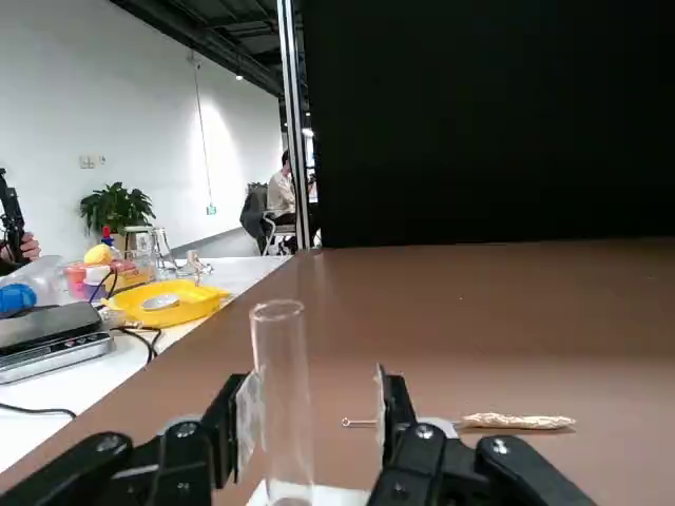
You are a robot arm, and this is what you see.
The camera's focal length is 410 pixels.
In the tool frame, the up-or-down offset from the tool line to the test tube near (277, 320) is 2.9 cm up.
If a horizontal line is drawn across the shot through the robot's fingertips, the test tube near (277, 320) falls above it.
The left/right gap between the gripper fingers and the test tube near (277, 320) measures 1.4 cm to the left.
